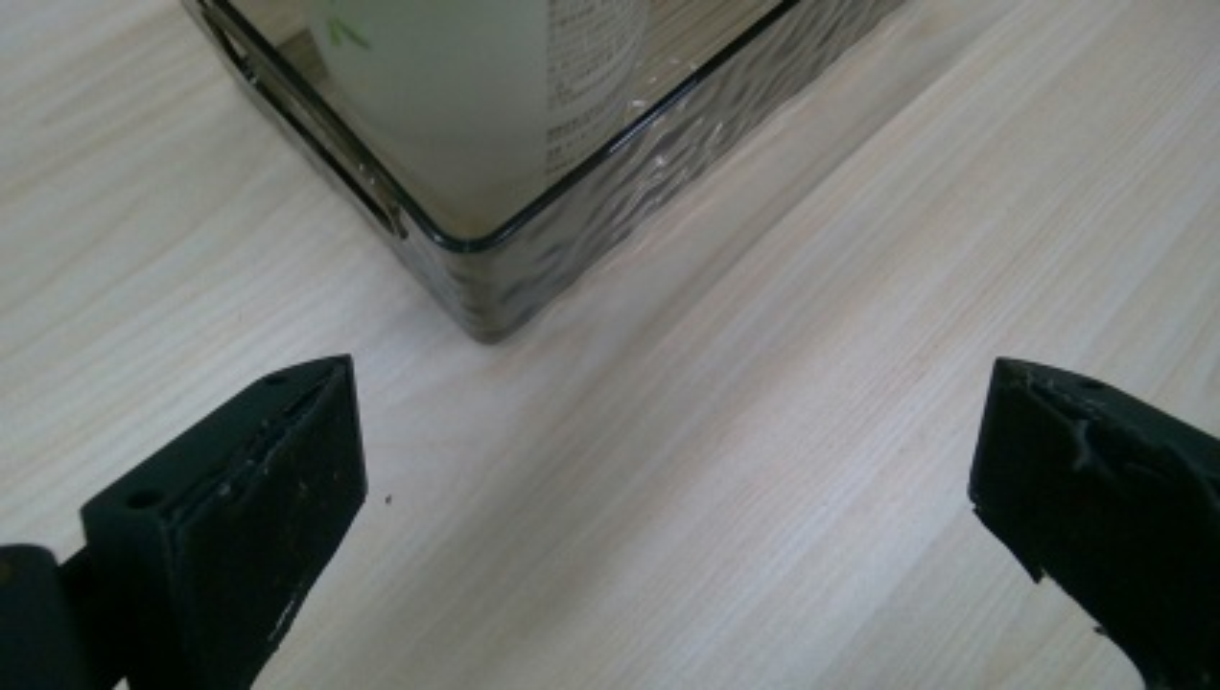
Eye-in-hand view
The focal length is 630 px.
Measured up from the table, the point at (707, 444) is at 0.0 cm.
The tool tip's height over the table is 9.7 cm.
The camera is 20.5 cm above the table.
